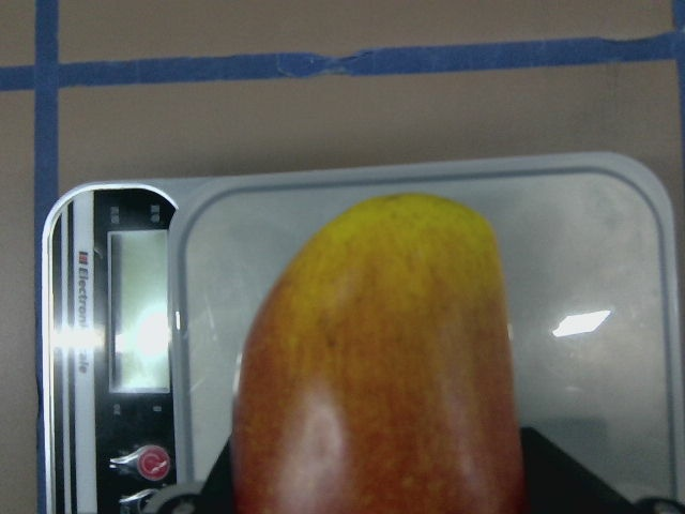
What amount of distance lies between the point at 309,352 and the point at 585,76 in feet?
0.478

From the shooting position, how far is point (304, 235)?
0.151 m

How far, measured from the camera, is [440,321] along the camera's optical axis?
0.368 ft

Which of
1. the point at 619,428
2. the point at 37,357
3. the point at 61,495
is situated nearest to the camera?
the point at 619,428

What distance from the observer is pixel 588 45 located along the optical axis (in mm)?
179

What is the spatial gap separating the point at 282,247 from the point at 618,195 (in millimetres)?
99

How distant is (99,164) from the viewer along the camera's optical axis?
0.194 meters

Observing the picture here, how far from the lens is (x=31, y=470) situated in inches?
7.59

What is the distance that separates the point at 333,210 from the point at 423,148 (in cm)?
5.3

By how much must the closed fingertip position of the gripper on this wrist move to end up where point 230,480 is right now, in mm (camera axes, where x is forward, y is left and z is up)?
(-36, 41, 2)

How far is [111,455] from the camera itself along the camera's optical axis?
0.559 feet

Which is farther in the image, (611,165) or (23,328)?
(23,328)

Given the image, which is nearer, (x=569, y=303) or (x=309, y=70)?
(x=569, y=303)

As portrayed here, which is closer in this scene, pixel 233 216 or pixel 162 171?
pixel 233 216

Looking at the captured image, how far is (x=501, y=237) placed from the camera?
0.478 feet

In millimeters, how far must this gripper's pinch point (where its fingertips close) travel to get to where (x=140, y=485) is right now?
85

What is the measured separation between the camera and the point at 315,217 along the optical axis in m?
0.151

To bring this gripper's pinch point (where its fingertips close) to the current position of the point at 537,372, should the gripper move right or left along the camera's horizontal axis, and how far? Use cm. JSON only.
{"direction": "right", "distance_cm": 4.3}

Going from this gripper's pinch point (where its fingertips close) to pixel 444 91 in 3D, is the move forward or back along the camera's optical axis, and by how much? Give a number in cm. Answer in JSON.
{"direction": "forward", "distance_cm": 2.3}

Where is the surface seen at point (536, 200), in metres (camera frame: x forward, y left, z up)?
(0.145, -0.056, 0.017)

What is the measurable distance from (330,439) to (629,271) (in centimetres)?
9.9

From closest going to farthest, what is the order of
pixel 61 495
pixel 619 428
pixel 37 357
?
pixel 619 428 → pixel 61 495 → pixel 37 357

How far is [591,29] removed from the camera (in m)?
0.179

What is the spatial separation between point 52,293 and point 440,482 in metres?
0.144

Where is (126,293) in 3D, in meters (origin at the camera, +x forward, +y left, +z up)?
(0.171, 0.075, -0.012)

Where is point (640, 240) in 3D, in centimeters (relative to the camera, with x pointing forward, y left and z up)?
(14.2, -8.5, 0.5)

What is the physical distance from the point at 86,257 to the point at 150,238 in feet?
0.079
